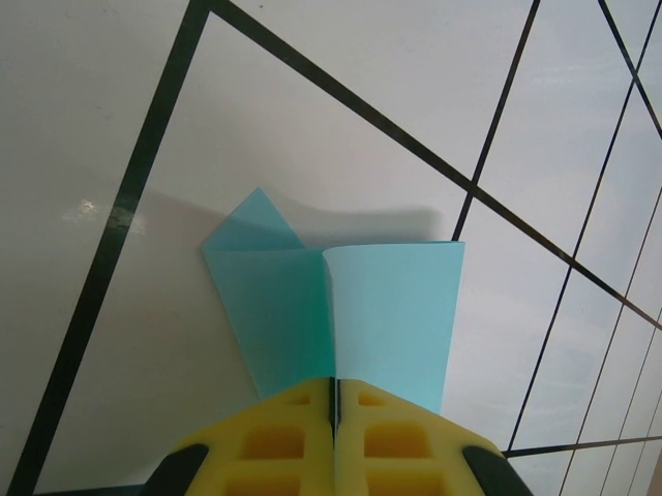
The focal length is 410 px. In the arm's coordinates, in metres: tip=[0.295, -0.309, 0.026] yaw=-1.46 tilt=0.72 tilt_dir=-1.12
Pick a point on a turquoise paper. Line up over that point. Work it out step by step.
Turquoise paper: at (389, 310)
Going straight down, the gripper lands at: (299, 374)
Offset right in the picture ≈ 0.029 m
Offset up in the picture ≈ 0.011 m
Picture right, in the arm's axes = (cos(yaw), sin(yaw)) = (cos(-1.46), sin(-1.46)) = (0.111, -0.994)
Picture up, in the arm's axes = (-sin(yaw), cos(yaw)) = (0.994, 0.111)
Move = offset right × picture right + offset up × picture up = 0.029 × (0.111, -0.994) + 0.011 × (0.994, 0.111) = (0.014, -0.028) m
New position = tip + move = (0.295, -0.309) + (0.014, -0.028) = (0.309, -0.337) m
Length of the move = √(0.014² + (-0.028)²) = 0.031 m
Lined up to begin with (within 0.02 m)? 0.031 ≥ 0.02, so no
